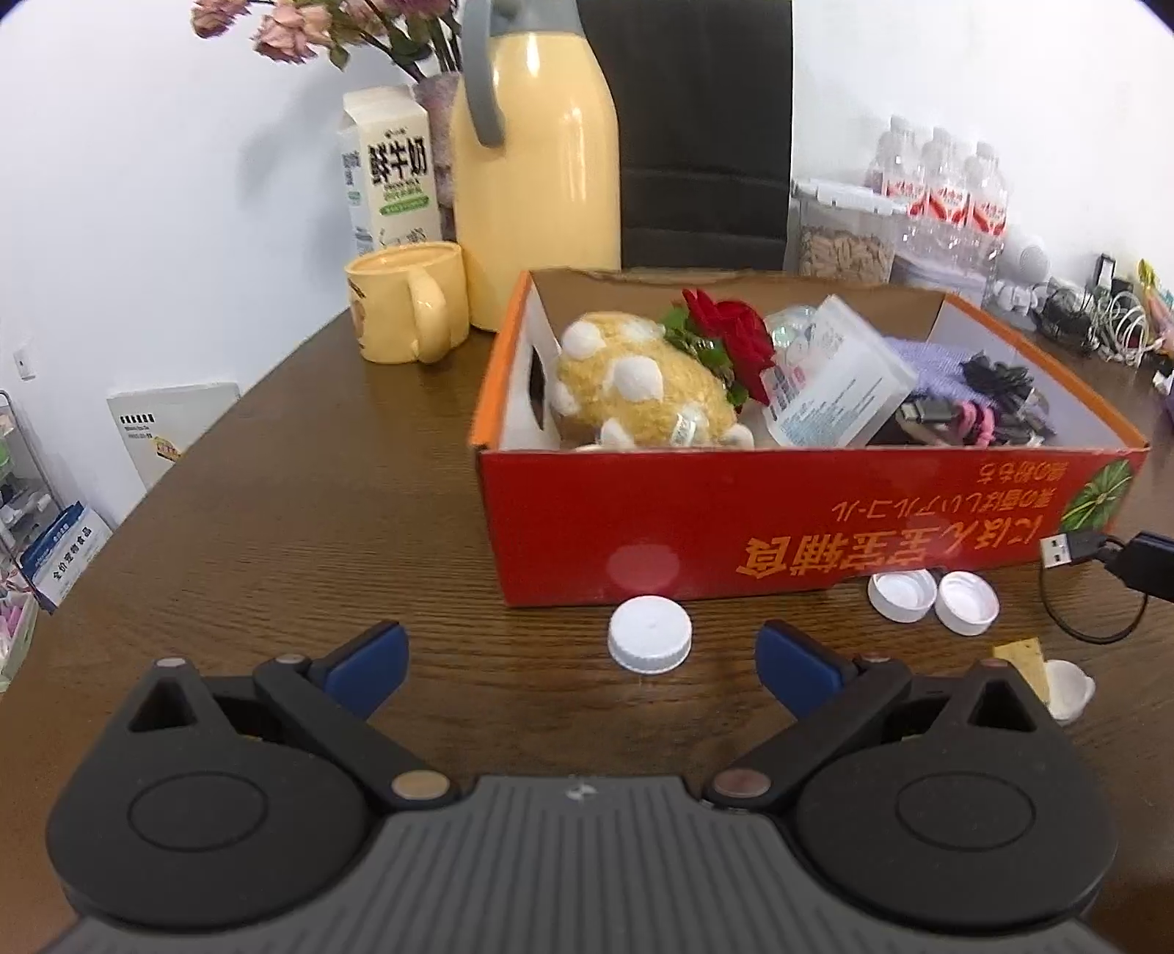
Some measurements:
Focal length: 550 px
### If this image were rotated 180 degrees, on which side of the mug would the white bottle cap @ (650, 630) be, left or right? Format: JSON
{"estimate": "left"}

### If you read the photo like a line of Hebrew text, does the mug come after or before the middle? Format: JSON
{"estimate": "after"}

